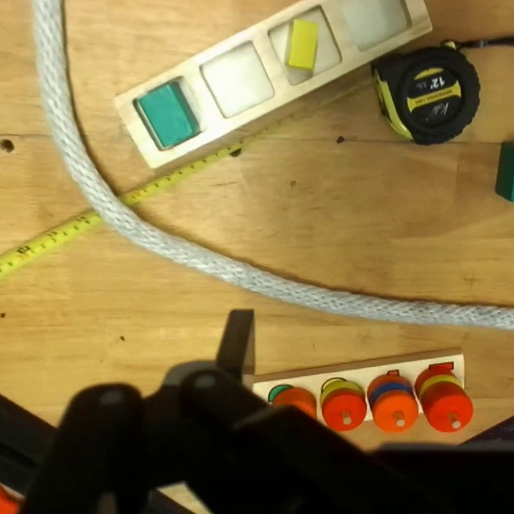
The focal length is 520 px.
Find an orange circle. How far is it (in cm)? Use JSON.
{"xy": [396, 411], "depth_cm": 41.9}
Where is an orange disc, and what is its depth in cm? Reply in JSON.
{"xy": [447, 404], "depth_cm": 41.0}
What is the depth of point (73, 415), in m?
0.101
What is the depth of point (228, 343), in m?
0.134
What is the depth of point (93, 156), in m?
0.379
